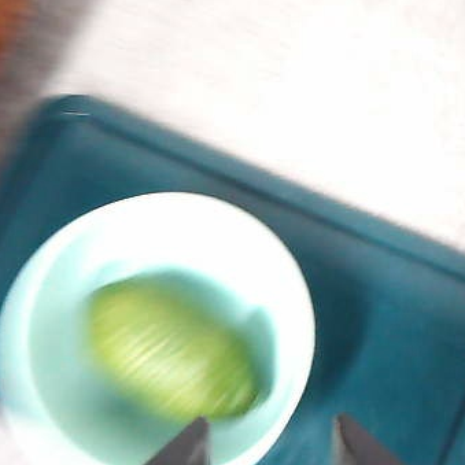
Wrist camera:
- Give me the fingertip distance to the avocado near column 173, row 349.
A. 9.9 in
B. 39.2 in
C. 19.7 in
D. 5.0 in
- D. 5.0 in
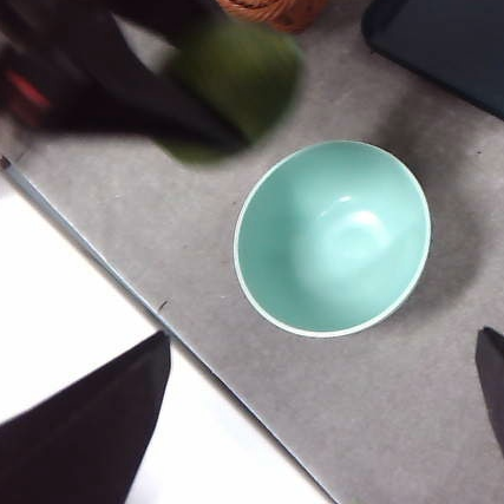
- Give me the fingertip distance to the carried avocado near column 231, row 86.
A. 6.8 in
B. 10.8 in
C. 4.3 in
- C. 4.3 in
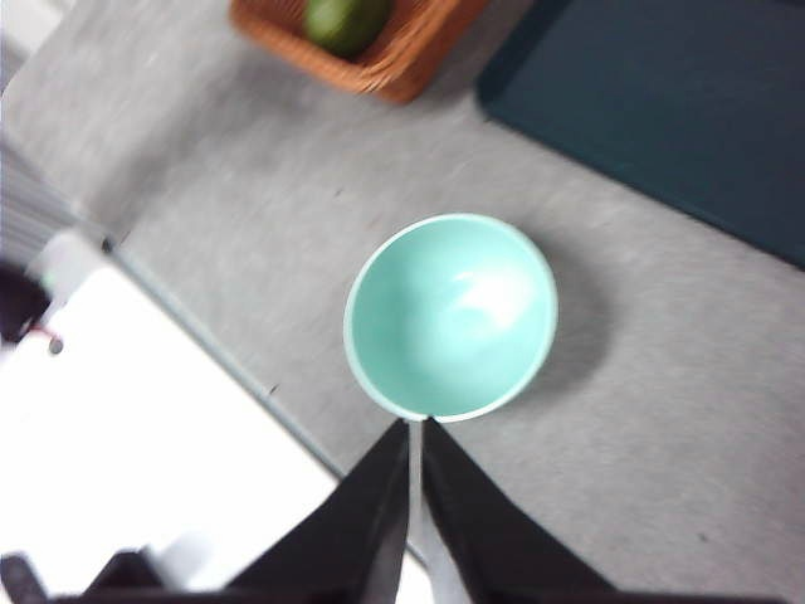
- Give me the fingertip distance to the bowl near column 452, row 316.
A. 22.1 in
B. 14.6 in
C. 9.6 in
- C. 9.6 in
